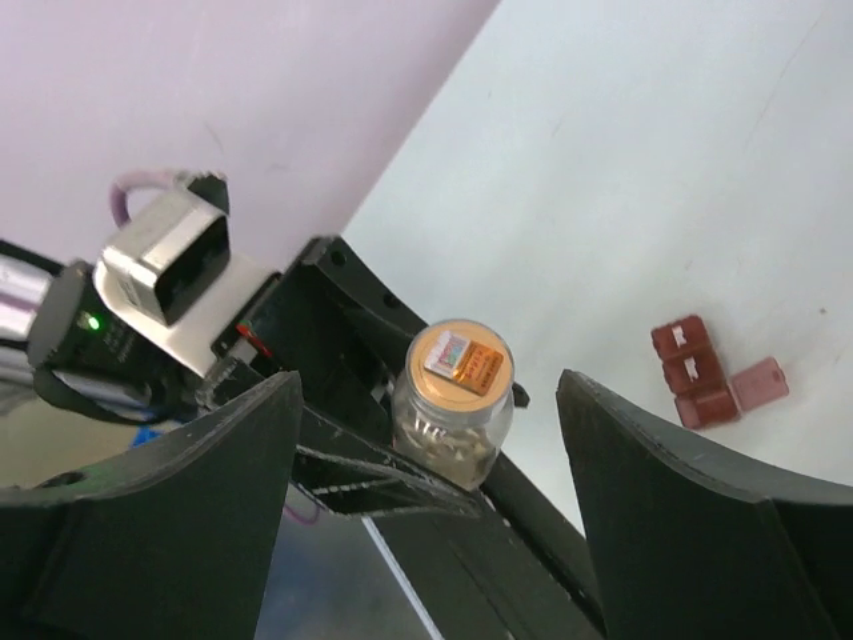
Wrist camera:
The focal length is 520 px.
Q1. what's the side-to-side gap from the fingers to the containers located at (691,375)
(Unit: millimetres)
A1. right by 199 mm

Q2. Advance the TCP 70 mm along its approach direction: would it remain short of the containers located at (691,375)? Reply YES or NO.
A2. YES

